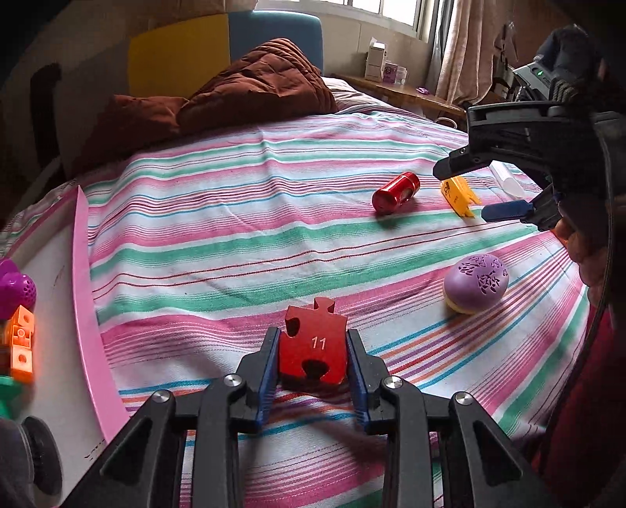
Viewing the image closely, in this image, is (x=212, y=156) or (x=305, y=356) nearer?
(x=305, y=356)

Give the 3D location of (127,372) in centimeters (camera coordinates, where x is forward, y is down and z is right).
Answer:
(9.3, 5.4, -9.9)

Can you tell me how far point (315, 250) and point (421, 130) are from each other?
0.441m

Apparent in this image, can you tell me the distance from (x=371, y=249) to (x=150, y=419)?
0.166 metres

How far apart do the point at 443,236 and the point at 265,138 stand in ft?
0.837

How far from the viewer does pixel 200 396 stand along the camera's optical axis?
0.071 m

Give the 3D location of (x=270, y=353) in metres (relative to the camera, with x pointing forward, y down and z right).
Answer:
(0.097, 0.034, -0.017)

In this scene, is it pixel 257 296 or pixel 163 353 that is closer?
pixel 163 353

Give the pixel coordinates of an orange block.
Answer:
(23, 341)

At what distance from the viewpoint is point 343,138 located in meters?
0.314

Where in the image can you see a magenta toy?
(16, 289)

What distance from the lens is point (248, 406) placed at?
0.069m

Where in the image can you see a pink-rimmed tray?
(84, 297)

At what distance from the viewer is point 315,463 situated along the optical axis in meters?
0.082

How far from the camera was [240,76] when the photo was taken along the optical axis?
35.2 cm

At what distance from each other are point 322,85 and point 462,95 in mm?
1393

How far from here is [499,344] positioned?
0.126 metres

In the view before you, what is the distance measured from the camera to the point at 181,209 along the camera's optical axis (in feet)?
0.604

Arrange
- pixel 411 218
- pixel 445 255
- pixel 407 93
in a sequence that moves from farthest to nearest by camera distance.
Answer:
pixel 407 93 > pixel 411 218 > pixel 445 255

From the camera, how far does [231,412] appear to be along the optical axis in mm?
66

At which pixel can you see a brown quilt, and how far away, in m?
[235,90], 0.288 m
